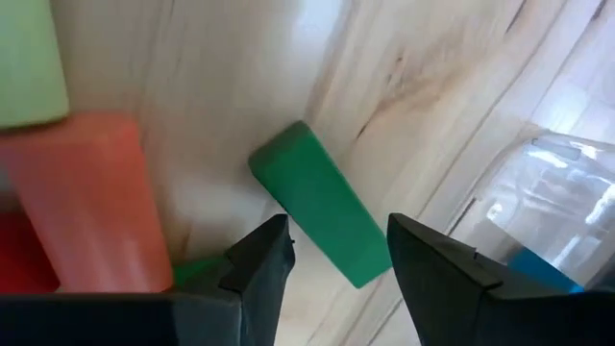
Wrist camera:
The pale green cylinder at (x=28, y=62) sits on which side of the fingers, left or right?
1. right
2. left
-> 2. left
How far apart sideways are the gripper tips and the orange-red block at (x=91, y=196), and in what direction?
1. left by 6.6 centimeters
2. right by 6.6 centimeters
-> 1. left by 6.6 centimeters
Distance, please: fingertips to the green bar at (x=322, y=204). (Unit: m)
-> 0.011 meters
